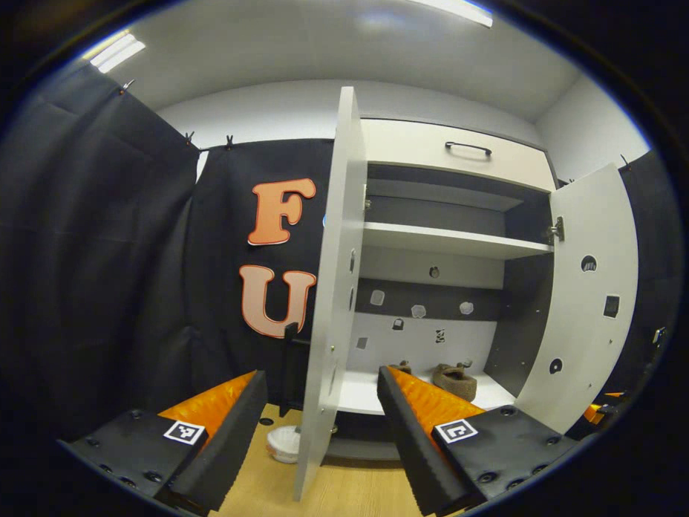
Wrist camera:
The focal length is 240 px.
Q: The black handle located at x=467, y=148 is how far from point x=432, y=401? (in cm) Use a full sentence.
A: The distance separating point x=432, y=401 and the black handle located at x=467, y=148 is roughly 61.3 cm.
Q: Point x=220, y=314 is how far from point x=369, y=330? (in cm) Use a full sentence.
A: The distance separating point x=369, y=330 and point x=220, y=314 is roughly 61.6 cm.
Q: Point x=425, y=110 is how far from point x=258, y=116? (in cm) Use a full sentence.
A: The distance separating point x=258, y=116 and point x=425, y=110 is roughly 93.6 cm.
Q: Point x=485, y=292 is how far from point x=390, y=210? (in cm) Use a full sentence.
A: The distance separating point x=390, y=210 and point x=485, y=292 is roughly 46.2 cm.
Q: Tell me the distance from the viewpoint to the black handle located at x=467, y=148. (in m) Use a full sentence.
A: From where the picture was taken, the black handle located at x=467, y=148 is about 0.481 m away.
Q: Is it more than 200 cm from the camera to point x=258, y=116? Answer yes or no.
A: no
